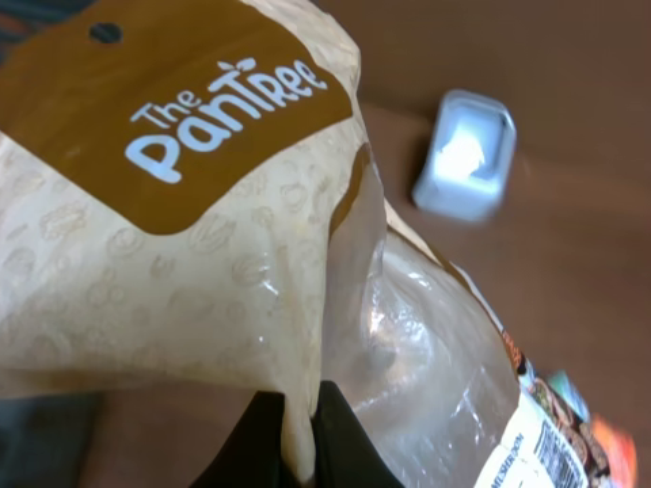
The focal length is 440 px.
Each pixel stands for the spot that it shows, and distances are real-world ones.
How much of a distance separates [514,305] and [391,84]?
32.7 cm

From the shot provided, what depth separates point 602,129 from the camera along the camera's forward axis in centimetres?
60.5

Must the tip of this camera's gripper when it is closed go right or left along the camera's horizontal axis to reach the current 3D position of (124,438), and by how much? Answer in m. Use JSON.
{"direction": "left", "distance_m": 0.184}

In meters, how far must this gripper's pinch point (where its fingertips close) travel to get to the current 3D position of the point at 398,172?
0.52

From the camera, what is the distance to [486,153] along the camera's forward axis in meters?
0.53

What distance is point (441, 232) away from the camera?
564 mm

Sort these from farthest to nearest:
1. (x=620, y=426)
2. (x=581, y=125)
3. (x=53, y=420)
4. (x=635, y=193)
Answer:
(x=635, y=193), (x=581, y=125), (x=620, y=426), (x=53, y=420)

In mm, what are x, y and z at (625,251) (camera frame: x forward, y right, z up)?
(610, 400, -10)

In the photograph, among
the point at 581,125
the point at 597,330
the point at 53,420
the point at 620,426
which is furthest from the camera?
the point at 581,125

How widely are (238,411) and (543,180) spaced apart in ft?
1.66

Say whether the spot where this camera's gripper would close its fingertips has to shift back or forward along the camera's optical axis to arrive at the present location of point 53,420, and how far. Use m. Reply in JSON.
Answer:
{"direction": "forward", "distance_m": 0.287}

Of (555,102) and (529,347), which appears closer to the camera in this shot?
(529,347)

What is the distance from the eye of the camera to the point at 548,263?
578 millimetres

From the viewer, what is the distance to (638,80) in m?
0.53

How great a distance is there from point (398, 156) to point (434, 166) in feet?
0.28

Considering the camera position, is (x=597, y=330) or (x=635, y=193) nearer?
(x=597, y=330)

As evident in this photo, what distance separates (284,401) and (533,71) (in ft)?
1.91

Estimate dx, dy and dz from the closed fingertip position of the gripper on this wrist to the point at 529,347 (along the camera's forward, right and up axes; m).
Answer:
(0.430, 0.243, -0.087)

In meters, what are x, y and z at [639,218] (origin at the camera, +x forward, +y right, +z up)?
(0.638, 0.437, 0.035)

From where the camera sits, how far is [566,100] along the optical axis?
576 millimetres

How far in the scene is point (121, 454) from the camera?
0.40 m

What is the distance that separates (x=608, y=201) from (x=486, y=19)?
0.32 meters

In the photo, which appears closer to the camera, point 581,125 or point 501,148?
point 501,148

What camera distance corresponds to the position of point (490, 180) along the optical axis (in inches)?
20.80

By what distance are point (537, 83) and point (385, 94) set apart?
0.19 metres

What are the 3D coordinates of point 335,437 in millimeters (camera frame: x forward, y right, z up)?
(67, 1, -30)

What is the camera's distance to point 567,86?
1.821 feet
